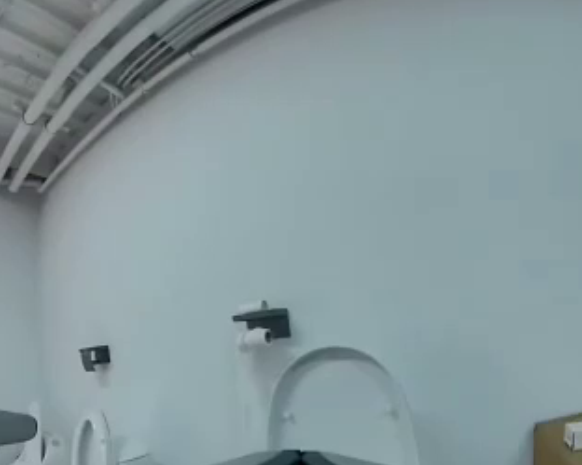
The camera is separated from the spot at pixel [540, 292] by 605 millimetres.
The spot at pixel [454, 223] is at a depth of 759 millimetres.
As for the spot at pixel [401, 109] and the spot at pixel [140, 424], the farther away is the spot at pixel [140, 424].
